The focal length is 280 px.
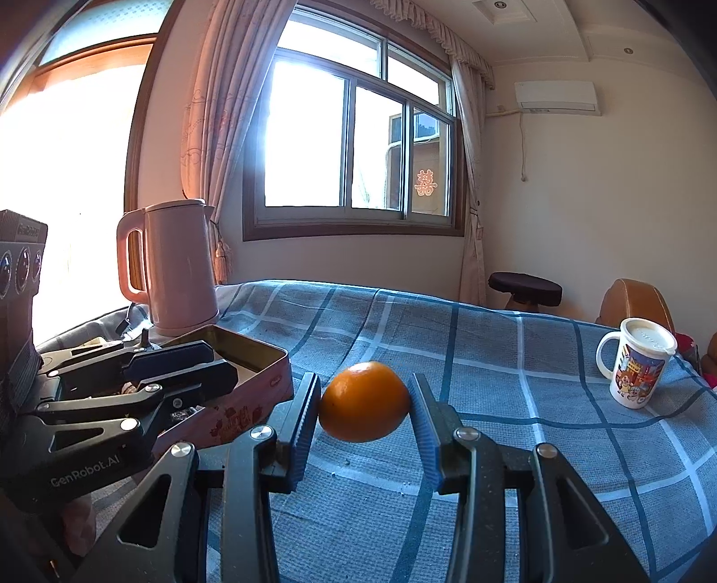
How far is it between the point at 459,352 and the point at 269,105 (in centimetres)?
132.3

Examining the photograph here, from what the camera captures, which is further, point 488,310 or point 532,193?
point 532,193

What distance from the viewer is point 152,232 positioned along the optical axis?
1.131ft

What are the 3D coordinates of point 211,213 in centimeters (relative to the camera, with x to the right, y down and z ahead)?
(-27.5, -17.5, 42.8)

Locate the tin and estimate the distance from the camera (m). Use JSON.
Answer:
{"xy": [242, 403], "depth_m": 0.213}

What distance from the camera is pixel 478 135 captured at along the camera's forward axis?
183.2 cm

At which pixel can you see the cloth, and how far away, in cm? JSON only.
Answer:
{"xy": [493, 358], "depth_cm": 34.1}

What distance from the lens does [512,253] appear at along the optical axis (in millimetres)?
2176

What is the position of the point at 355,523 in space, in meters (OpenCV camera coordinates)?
(-0.004, 0.141, 0.142)

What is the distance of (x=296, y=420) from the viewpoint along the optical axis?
84 mm

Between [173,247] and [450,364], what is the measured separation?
1.509 ft

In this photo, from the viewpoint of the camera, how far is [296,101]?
1128 millimetres

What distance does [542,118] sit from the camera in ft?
5.18

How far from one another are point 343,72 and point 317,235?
1.04 meters

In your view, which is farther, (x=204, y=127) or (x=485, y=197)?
(x=485, y=197)

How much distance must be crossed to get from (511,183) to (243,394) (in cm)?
260.6

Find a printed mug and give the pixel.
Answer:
(636, 367)

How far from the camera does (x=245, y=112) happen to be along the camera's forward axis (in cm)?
83.0

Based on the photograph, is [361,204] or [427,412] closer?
[427,412]

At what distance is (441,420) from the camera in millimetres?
84
